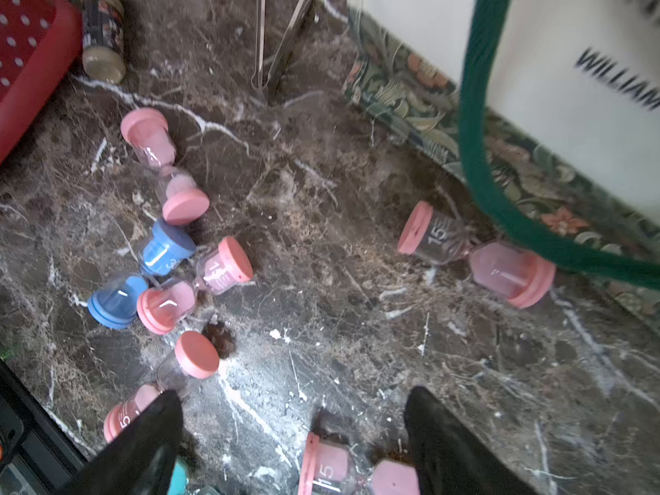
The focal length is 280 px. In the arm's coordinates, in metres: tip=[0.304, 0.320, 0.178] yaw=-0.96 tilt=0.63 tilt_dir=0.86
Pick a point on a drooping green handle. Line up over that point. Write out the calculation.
Drooping green handle: at (498, 206)
Where the gripper would land: (326, 331)
Offset right in the image ≈ 0.106 m
Offset up in the image ≈ 0.081 m
Image right, in the arm's axes = (cos(yaw), sin(yaw)) = (cos(-0.96), sin(-0.96)) = (0.574, -0.819)
Image up, in the arm's axes = (-sin(yaw), cos(yaw)) = (0.819, 0.574)
Move = offset right · image right + offset up · image up = 0.106 · (0.574, -0.819) + 0.081 · (0.819, 0.574) = (0.127, -0.040) m
Goal = tip + move = (0.304, 0.320) + (0.127, -0.040) = (0.431, 0.280) m
Distance to move = √(0.127² + (-0.040)²) = 0.133 m
Already lined up (within 0.02 m)? 0.133 ≥ 0.02, so no
